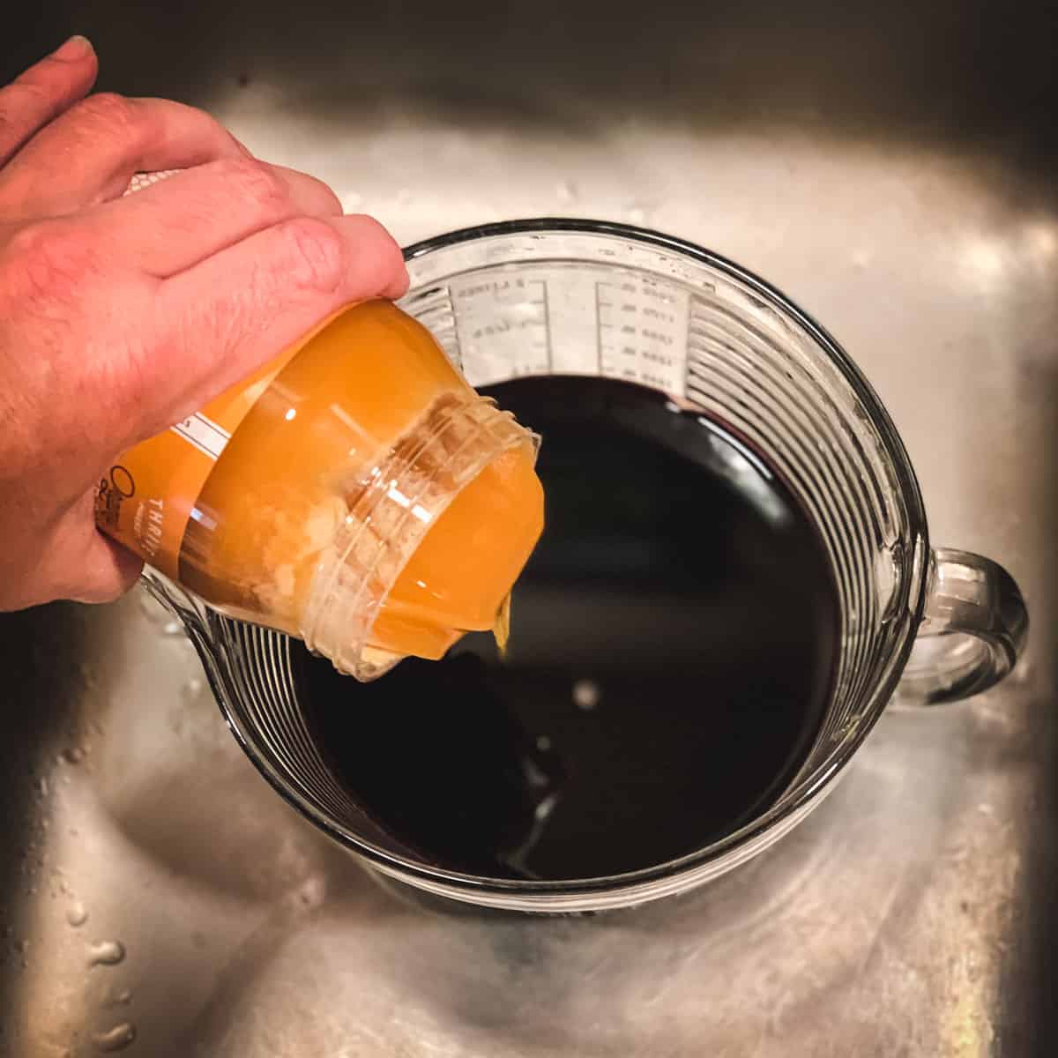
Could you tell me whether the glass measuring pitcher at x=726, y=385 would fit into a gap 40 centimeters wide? Yep.
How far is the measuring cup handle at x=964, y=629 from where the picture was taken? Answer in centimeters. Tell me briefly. In this image, the depth of the measuring cup handle at x=964, y=629 is roughly 49.5 centimeters.
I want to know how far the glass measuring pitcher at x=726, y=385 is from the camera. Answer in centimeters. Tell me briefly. The range from the camera to the glass measuring pitcher at x=726, y=385 is 56.8 centimeters.
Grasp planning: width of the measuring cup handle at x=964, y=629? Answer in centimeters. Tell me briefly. The measuring cup handle at x=964, y=629 is approximately 2.7 centimeters in width.
